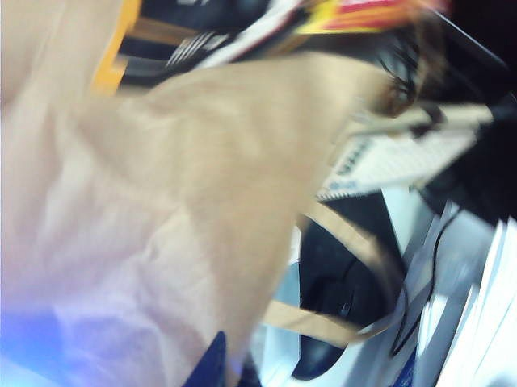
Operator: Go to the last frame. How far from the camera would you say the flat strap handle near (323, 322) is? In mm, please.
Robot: Roughly 422mm.
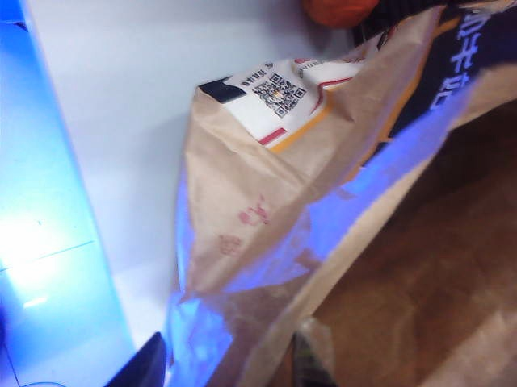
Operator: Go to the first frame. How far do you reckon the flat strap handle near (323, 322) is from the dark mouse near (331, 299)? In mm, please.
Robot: Roughly 31mm.
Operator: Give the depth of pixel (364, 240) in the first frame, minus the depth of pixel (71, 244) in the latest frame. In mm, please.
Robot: -426mm.
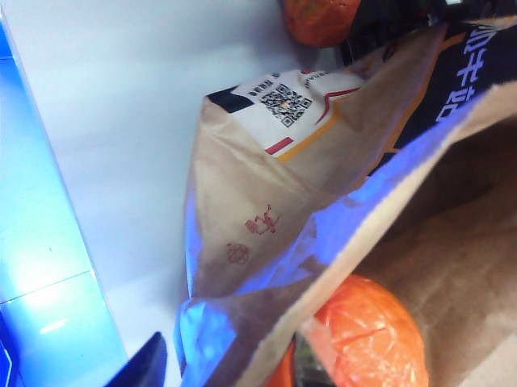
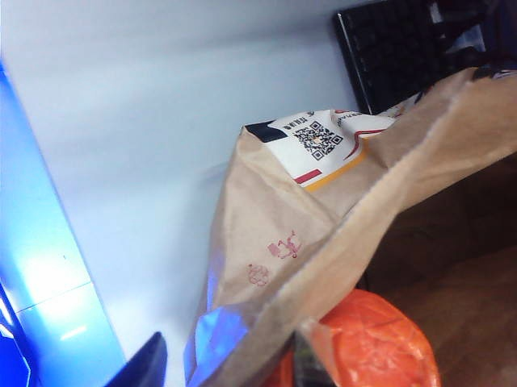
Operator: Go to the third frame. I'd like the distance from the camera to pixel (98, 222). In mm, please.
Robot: Roughly 278mm.
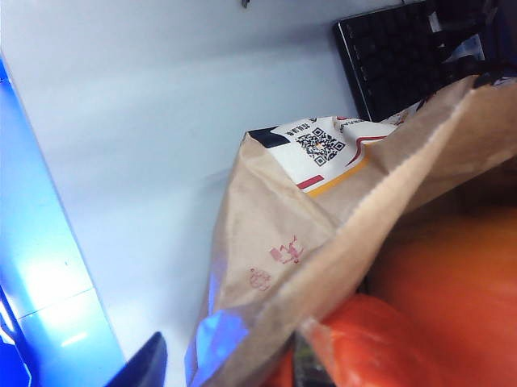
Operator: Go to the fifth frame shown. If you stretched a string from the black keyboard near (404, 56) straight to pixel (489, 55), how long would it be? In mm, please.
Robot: Roughly 158mm.
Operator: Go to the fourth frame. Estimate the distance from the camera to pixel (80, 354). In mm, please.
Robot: Roughly 903mm.
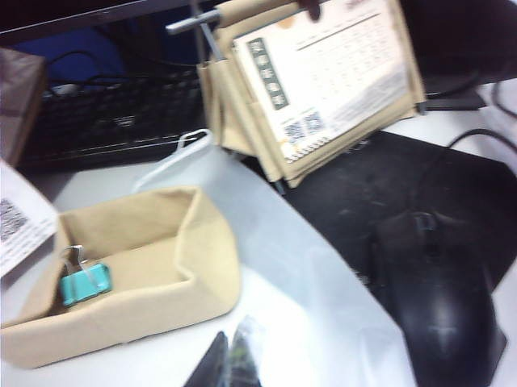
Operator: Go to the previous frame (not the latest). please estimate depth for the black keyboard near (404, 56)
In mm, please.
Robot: Roughly 412mm.
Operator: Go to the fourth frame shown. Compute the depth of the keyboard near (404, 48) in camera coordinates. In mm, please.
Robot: Roughly 407mm.
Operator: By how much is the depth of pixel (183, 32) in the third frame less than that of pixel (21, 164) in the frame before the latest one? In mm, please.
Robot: 539mm.
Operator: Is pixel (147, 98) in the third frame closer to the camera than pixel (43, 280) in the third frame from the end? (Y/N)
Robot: Y.
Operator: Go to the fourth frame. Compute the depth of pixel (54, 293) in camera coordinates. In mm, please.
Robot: Roughly 880mm.
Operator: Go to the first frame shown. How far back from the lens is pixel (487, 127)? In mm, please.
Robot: Roughly 402mm.
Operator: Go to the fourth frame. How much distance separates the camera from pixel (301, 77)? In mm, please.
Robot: Roughly 381mm.
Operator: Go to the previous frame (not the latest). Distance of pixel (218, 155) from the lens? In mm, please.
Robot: Roughly 334mm.
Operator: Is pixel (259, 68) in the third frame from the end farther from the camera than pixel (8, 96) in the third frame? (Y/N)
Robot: N.
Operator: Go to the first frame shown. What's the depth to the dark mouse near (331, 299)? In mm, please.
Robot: Roughly 440mm.
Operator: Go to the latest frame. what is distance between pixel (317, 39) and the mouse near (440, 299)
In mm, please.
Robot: Roughly 242mm.
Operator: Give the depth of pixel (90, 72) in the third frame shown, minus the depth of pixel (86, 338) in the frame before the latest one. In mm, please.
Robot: -627mm.
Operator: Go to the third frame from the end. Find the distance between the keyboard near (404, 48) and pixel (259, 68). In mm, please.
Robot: Roughly 172mm.
